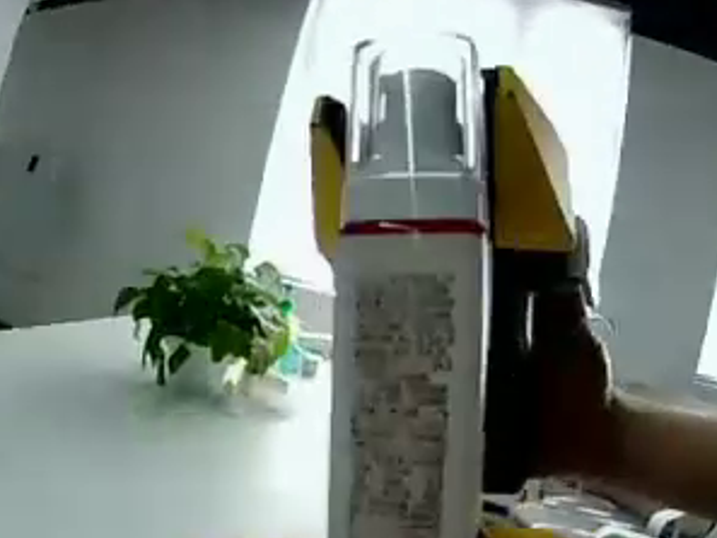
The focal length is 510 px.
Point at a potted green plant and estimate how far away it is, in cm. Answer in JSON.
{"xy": [218, 307], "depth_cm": 102.4}
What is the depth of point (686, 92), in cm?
212.6
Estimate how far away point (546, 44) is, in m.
2.304
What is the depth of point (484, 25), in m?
2.368
